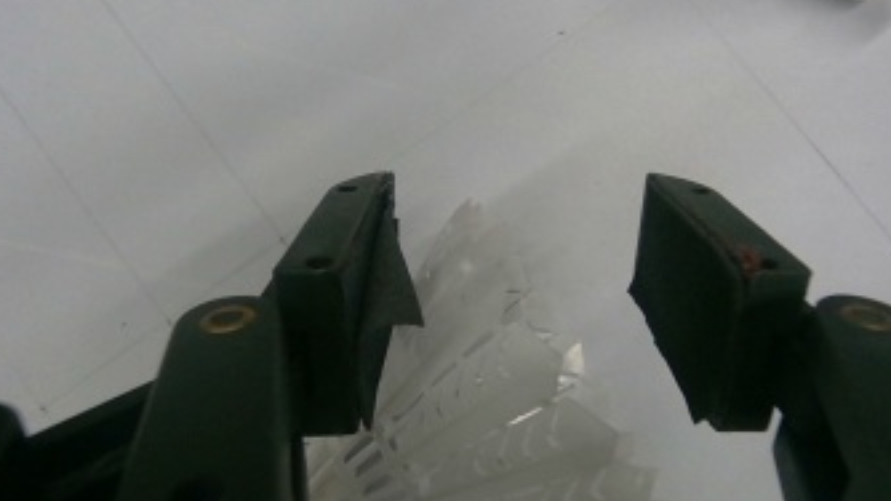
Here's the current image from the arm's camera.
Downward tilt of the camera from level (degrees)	80
